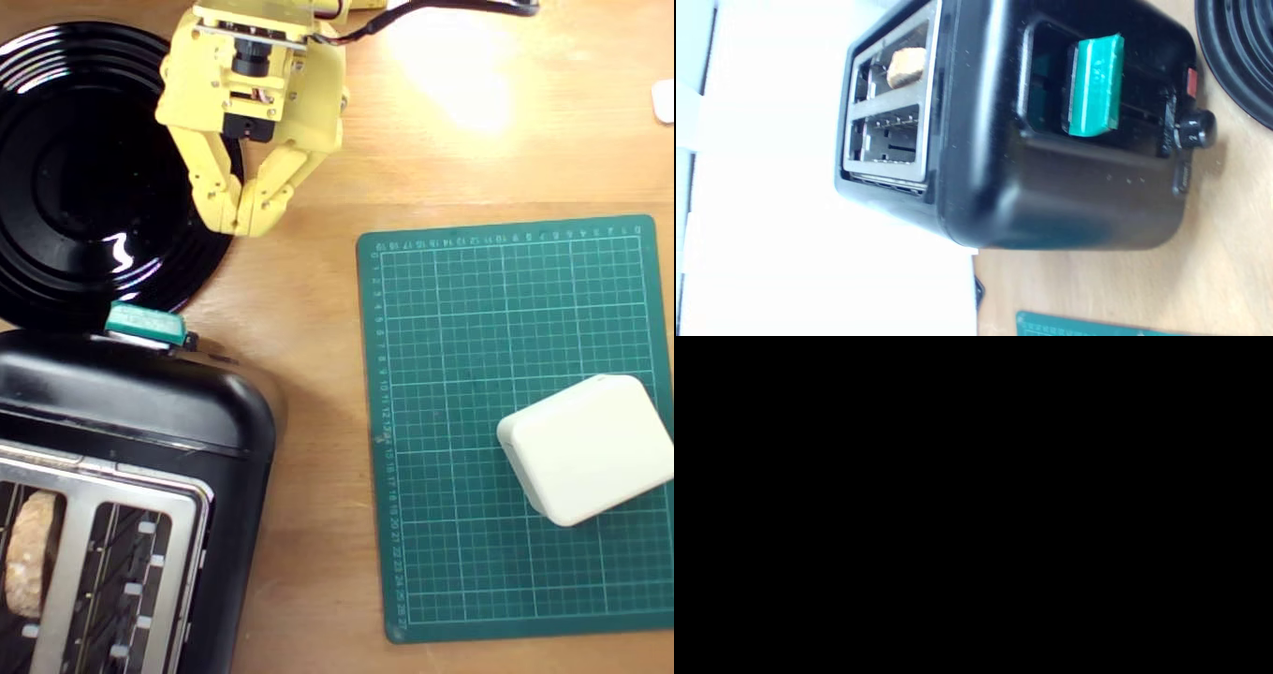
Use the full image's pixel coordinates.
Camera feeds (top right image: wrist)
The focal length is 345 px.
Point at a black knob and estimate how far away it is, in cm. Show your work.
Position in the image: (1196, 128)
Edge pixels: (1196, 110), (1196, 147)
Size in pixels = 147 - 110 = 37 px
True size ≈ 3.0 cm
Depth = focal length * true size / size in pixels = 345 * 3.0 / 37 = 28.0 cm
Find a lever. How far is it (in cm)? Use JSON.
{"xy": [1092, 86], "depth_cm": 19.2}
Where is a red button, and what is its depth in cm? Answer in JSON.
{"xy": [1192, 82], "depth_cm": 29.3}
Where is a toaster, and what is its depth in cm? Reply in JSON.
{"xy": [1049, 187], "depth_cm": 20.1}
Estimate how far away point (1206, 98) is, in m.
0.33
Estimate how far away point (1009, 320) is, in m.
0.51
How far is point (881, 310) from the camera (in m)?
0.45
